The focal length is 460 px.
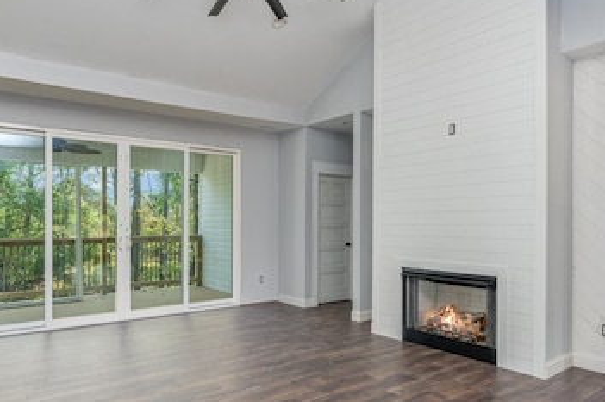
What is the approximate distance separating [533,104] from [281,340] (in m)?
3.23

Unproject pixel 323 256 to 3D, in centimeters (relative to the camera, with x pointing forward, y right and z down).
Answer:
(717, 29, 88)

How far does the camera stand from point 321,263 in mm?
7144

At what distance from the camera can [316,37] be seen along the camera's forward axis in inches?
224

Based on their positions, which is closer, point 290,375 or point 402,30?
point 290,375

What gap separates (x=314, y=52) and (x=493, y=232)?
314 cm

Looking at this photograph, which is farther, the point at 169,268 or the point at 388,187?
the point at 169,268

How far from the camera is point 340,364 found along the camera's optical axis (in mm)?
4051

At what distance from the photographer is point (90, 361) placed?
3.98m

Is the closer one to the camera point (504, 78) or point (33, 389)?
point (33, 389)

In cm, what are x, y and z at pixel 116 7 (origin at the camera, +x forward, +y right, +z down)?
(446, -180, -183)

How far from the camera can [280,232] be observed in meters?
7.41

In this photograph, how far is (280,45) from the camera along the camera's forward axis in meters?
5.60

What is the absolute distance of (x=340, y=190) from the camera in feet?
24.7

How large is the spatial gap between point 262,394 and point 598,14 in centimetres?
401

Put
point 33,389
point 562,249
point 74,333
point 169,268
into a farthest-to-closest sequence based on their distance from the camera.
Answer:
1. point 169,268
2. point 74,333
3. point 562,249
4. point 33,389

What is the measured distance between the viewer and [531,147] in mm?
3993

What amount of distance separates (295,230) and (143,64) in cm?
323

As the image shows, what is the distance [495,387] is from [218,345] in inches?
101

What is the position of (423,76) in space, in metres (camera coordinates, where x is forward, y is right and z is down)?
(4.85, 1.19, -1.23)

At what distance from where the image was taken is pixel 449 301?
4735mm

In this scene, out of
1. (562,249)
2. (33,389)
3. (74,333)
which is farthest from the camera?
(74,333)

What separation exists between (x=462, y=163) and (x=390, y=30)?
1.73 metres
